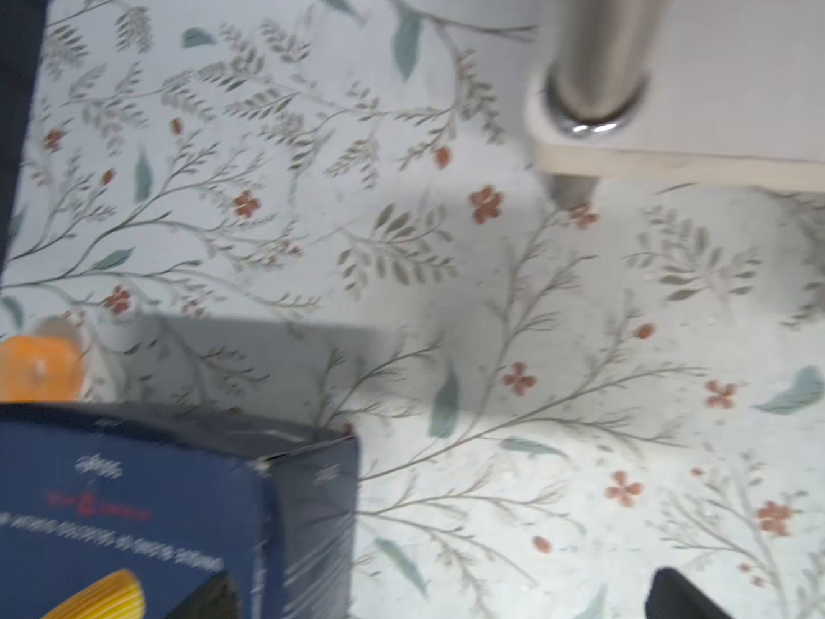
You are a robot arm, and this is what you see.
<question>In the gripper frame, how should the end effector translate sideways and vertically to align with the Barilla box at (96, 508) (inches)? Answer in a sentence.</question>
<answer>To line the gripper up with the Barilla box at (96, 508) in its own frame, it should move 4.7 in left and 0.8 in down.</answer>
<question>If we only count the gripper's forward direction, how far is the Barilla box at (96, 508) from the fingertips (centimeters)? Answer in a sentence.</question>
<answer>Only counting the approach direction, the Barilla box at (96, 508) is forward of the fingertip plane by 4.3 cm.</answer>
